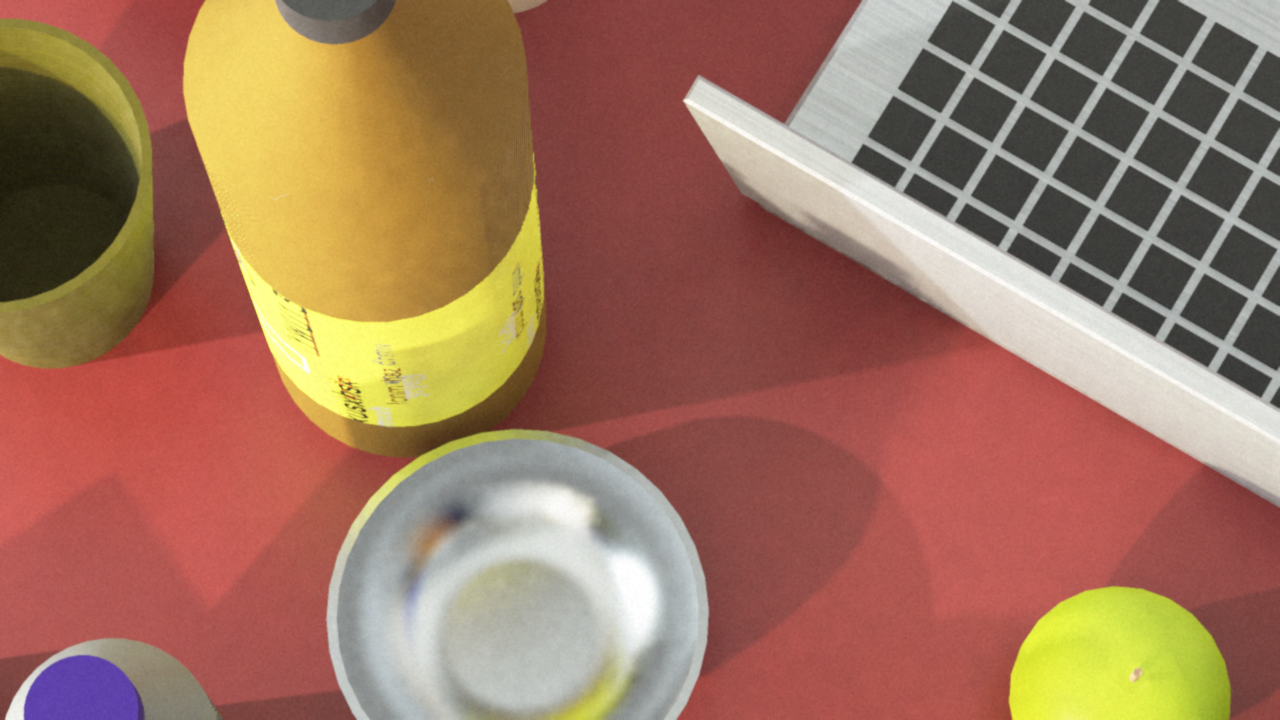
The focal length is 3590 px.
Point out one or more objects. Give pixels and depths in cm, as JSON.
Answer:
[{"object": "bowl", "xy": [517, 589], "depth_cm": 111.8}]

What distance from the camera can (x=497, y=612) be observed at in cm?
111.6

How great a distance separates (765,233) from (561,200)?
6.6 cm

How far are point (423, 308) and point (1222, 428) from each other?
0.724ft

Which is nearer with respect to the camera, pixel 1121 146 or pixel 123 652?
pixel 123 652

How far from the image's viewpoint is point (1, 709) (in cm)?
111.1

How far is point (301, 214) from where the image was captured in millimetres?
905

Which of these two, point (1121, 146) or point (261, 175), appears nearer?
point (261, 175)

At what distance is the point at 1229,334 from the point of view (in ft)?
3.714

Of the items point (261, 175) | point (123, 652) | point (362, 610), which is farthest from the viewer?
point (362, 610)

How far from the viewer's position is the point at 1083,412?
3.732 ft

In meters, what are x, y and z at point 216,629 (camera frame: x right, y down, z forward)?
(-0.132, 0.084, 1.118)

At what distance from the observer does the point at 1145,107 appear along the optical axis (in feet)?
3.779

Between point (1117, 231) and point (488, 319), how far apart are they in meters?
0.228

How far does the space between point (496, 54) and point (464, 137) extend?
0.078 feet

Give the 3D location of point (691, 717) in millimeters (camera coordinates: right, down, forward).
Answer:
(16, 111, 1111)

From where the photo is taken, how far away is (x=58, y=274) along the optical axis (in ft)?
3.754

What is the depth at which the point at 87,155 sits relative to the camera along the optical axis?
112.5cm
